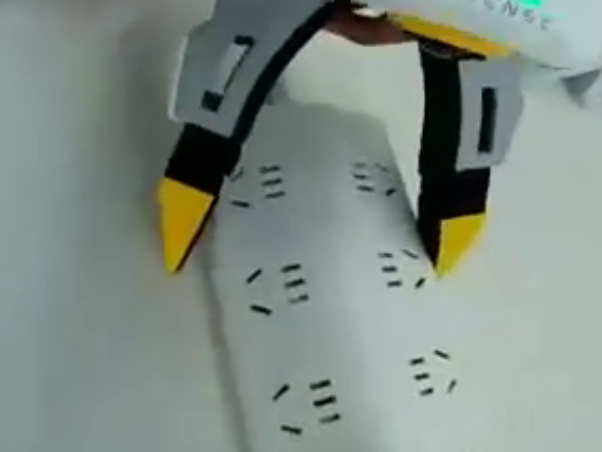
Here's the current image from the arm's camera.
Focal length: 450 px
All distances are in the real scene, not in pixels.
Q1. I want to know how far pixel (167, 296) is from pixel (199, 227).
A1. 3.8 cm.

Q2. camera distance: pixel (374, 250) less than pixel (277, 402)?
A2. No.

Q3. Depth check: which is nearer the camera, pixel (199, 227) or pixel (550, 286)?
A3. Pixel (199, 227).

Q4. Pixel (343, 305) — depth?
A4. 16.6 cm.

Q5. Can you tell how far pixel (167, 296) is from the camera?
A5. 18.4 cm.

